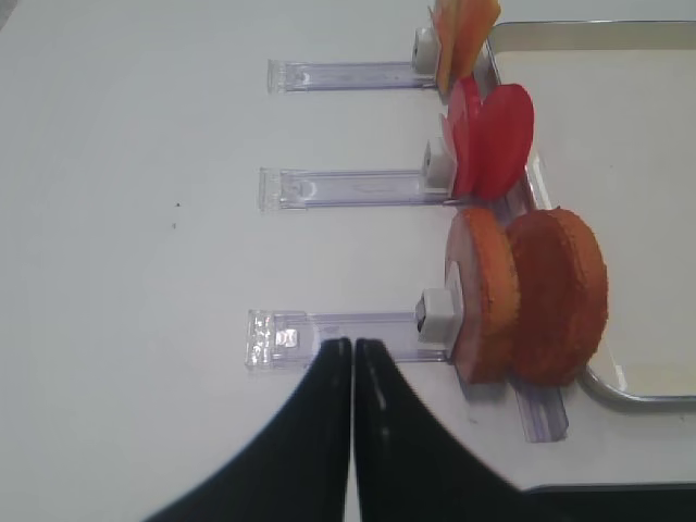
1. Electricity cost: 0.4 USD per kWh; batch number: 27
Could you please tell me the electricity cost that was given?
0.4 USD per kWh
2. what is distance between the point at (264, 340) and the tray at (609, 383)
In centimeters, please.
21.5 cm.
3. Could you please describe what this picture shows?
On a pale surface, orange, red and brown rounded pieces stand in pairs by white blocks on clear plastic strips, with a shallow pale tray to the right and a dark gripper at the bottom edge.
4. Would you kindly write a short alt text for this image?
Colourful rounded pieces on clear strips beside a pale tray.
